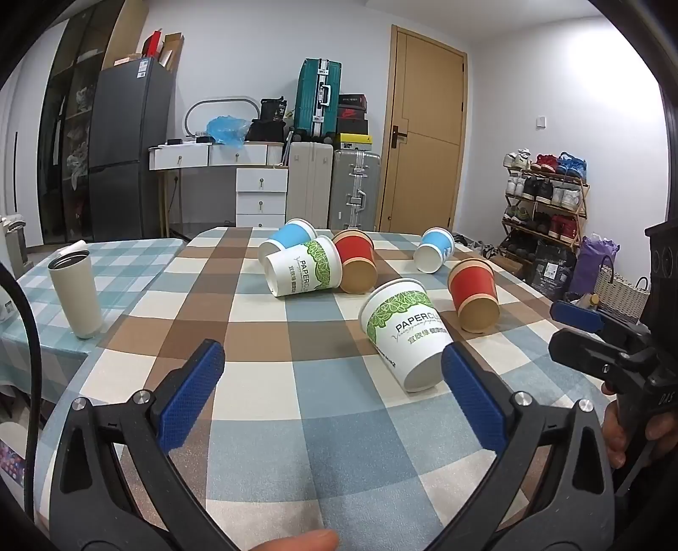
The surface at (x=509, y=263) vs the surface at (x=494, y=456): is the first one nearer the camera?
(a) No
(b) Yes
a
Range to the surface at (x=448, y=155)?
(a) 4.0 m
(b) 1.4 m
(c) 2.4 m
c
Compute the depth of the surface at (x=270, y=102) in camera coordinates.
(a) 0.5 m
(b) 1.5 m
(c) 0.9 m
b
